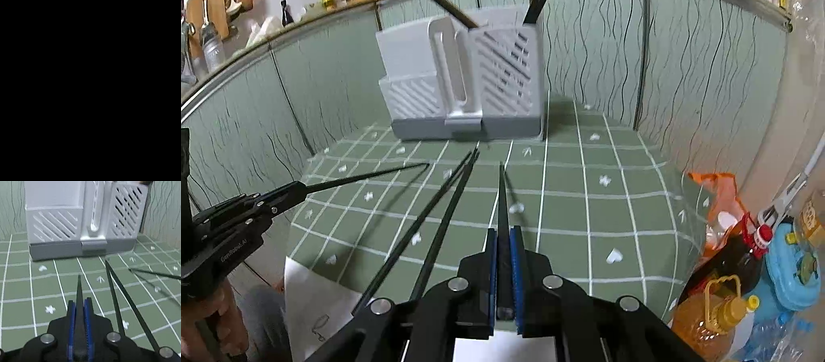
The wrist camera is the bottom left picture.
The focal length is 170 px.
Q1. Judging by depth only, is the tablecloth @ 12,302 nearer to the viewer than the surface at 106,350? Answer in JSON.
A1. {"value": false}

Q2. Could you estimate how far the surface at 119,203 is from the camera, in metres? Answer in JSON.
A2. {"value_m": 0.307}

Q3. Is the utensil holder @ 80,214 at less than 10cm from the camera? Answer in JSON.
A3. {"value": false}

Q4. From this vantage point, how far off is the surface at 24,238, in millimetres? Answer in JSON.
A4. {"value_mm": 403}

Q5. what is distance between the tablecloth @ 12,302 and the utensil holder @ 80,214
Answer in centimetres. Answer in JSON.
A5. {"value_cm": 19.4}

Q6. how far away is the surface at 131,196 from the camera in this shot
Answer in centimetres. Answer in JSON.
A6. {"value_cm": 30.3}

